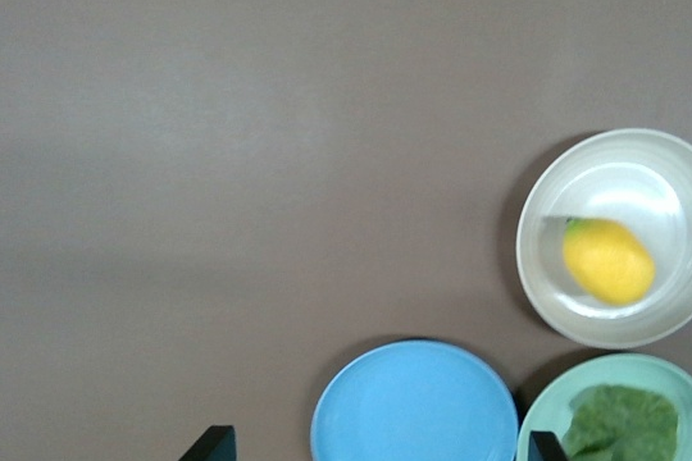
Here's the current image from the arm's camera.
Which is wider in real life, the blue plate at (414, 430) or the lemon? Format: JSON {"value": "blue plate"}
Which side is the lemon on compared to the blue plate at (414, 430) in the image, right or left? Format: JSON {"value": "right"}
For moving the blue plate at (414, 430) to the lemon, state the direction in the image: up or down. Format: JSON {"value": "up"}
